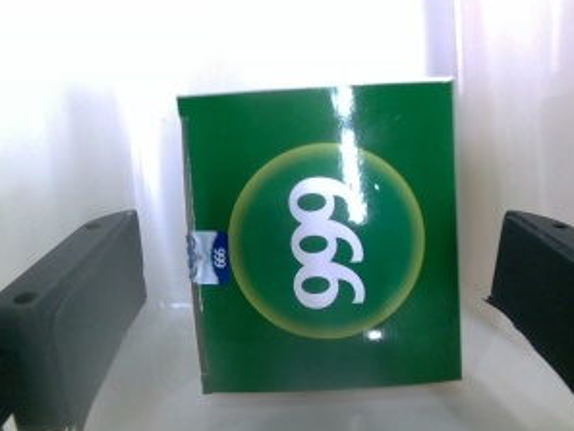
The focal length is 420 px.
- Give your best guess for how wide the green box is.
[A] 115 mm [B] 78 mm [C] 53 mm
- [B] 78 mm
- Tell me the distance from the viewpoint to the green box.
[A] 593 mm [B] 123 mm [C] 270 mm
- [B] 123 mm
